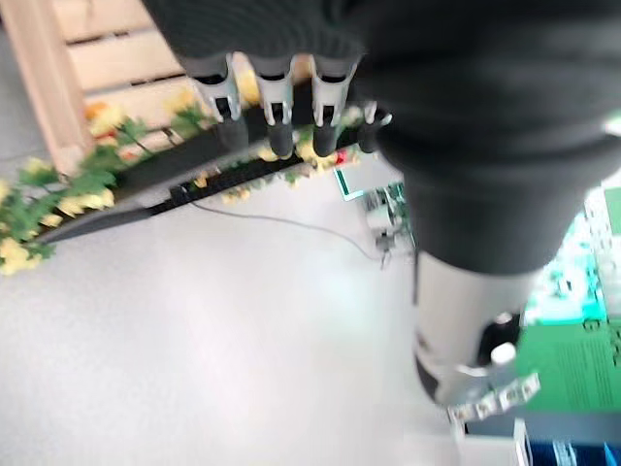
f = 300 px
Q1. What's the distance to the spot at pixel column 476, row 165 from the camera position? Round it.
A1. 10 centimetres

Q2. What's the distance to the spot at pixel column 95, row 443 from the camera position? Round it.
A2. 69 centimetres

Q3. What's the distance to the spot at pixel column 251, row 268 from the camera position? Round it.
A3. 108 centimetres

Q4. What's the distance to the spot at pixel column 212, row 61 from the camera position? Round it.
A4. 9 centimetres

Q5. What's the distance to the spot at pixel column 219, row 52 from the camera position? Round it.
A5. 8 centimetres

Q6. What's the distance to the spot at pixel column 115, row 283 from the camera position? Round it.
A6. 79 centimetres

